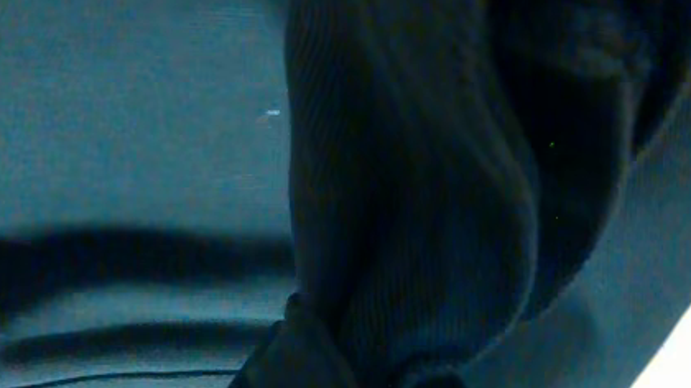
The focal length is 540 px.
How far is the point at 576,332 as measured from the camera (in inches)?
6.98

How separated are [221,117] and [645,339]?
16.3 centimetres

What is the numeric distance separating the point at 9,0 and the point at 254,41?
0.05m

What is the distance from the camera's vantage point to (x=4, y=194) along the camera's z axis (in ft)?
0.45

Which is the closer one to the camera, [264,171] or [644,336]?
[264,171]

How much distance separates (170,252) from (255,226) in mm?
25

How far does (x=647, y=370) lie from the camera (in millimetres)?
207

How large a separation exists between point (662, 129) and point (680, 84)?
0.01m

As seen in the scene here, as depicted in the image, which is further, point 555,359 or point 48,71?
point 555,359

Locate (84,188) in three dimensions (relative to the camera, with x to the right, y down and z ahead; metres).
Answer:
(-0.069, -0.002, 0.140)

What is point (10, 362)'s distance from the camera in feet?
0.53

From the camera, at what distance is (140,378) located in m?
0.17

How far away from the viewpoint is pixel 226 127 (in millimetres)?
133

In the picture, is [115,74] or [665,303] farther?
[665,303]

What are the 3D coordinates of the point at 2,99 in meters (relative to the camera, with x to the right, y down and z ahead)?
(-0.080, -0.022, 0.123)

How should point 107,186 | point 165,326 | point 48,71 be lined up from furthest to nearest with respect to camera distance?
point 165,326, point 107,186, point 48,71

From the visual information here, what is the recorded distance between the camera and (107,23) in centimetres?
11.5

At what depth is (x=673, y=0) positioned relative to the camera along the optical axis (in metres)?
0.12

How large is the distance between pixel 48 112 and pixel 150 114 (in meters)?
0.02

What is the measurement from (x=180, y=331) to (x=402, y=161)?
0.347ft

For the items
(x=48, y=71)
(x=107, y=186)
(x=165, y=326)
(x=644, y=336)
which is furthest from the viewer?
(x=644, y=336)

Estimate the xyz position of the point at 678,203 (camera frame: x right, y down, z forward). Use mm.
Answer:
(94, 2, 150)

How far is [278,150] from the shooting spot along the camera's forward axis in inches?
5.42
